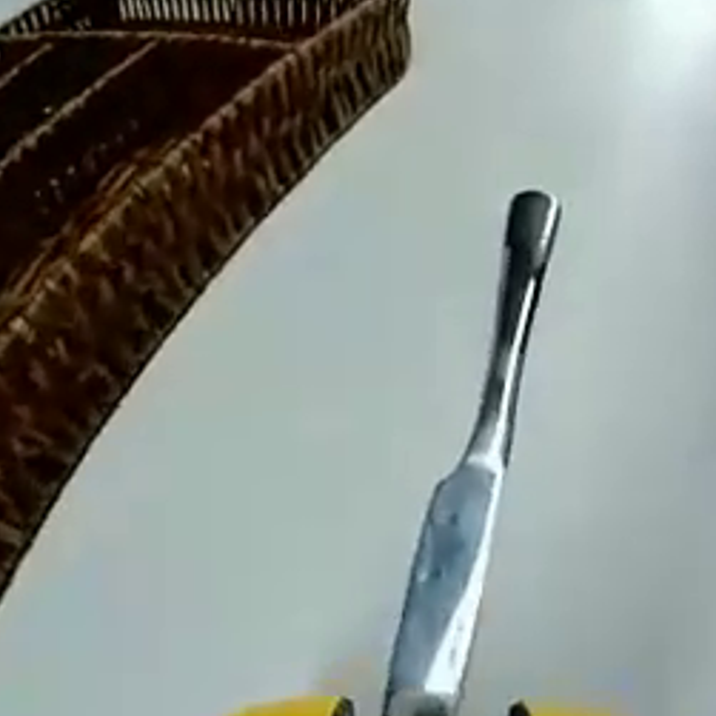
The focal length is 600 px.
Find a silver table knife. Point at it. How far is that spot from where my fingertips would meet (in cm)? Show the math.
Where the fingertips would meet: pixel (424, 639), depth ≈ 12.4 cm
Silver table knife: pixel (463, 483), depth ≈ 16.0 cm
Ahead = object depth − fingertip depth = 16.0 − 12.4 = 3.6 cm
Right of the fingertips ≈ 1.0 cm
Down from the fingertips ≈ -3.0 cm
Total distance = √(ahead² + right² + down²) = √(3.6² + 1.0² + (-3.0)²) = 4.8 cm
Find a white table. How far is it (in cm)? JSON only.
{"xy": [691, 298], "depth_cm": 19.9}
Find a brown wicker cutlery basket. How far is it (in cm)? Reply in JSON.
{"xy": [64, 212], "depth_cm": 20.3}
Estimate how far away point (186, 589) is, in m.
0.143
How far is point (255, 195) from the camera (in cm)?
20.0
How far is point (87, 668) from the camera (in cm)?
12.9
